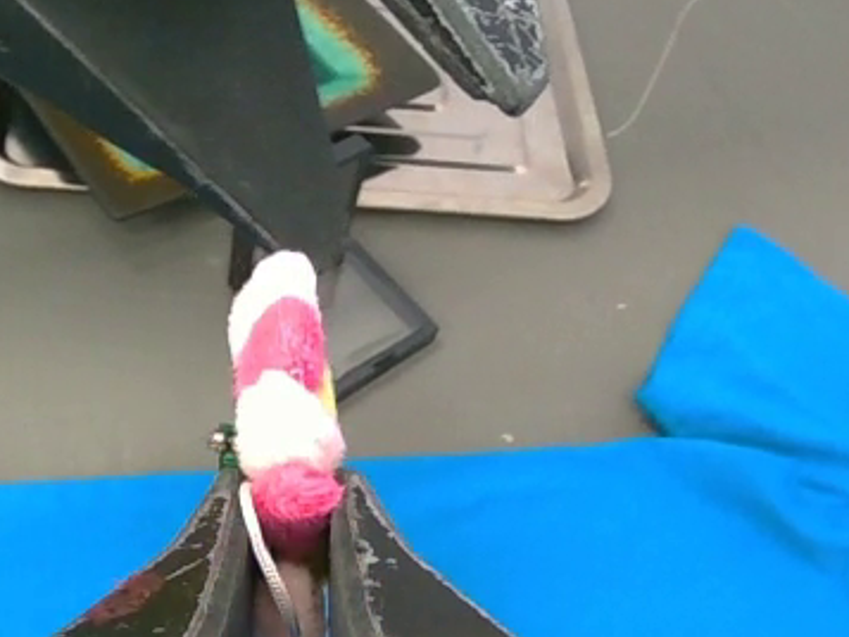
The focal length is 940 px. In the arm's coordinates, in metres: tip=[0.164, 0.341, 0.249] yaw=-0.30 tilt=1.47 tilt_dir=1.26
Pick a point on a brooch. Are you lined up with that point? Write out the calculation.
Brooch: at (284, 388)
Where the gripper would land if lowered vertically: (295, 495)
Error right in the image: about -0.006 m
Error up in the image: about 0.001 m
Image right, in the arm's axes = (cos(yaw), sin(yaw)) = (cos(-0.30), sin(-0.30)) = (0.955, -0.296)
Image up, in the arm's axes = (-sin(yaw), cos(yaw)) = (0.296, 0.955)
Move = error right * image right + error up * image up = -0.006 * (0.955, -0.296) + 0.001 * (0.296, 0.955) = (-0.005, 0.003) m
Target = tip + move = (0.164, 0.341) + (-0.005, 0.003) = (0.159, 0.344) m
Length of the move = sqrt((-0.005)^2 + 0.003^2) = 0.006 m
Lined up (within 0.02 m)? 0.006 < 0.02, so yes
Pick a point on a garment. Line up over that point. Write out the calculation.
Garment: at (795, 436)
Where the gripper would land if lowered vertically: (295, 495)
Error right in the image: about 0.266 m
Error up in the image: about 0.152 m
Image right, in the arm's axes = (cos(yaw), sin(yaw)) = (cos(-0.30), sin(-0.30)) = (0.955, -0.296)
Image up, in the arm's axes = (-sin(yaw), cos(yaw)) = (0.296, 0.955)
Move = error right * image right + error up * image up = 0.266 * (0.955, -0.296) + 0.152 * (0.296, 0.955) = (0.299, 0.066) m
Target = tip + move = (0.164, 0.341) + (0.299, 0.066) = (0.463, 0.407) m
Length of the move = sqrt(0.299^2 + 0.066^2) = 0.306 m
Lined up before moving (within 0.02 m)? 0.306 >= 0.02, so no
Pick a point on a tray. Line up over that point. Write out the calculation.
Tray: at (510, 148)
Where the gripper would land if lowered vertically: (295, 495)
Error right in the image: about 0.148 m
Error up in the image: about 0.336 m
Image right, in the arm's axes = (cos(yaw), sin(yaw)) = (cos(-0.30), sin(-0.30)) = (0.955, -0.296)
Image up, in the arm's axes = (-sin(yaw), cos(yaw)) = (0.296, 0.955)
Move = error right * image right + error up * image up = 0.148 * (0.955, -0.296) + 0.336 * (0.296, 0.955) = (0.241, 0.277) m
Target = tip + move = (0.164, 0.341) + (0.241, 0.277) = (0.405, 0.618) m
Length of the move = sqrt(0.241^2 + 0.277^2) = 0.367 m
Lined up before moving (within 0.02 m)? 0.367 >= 0.02, so no
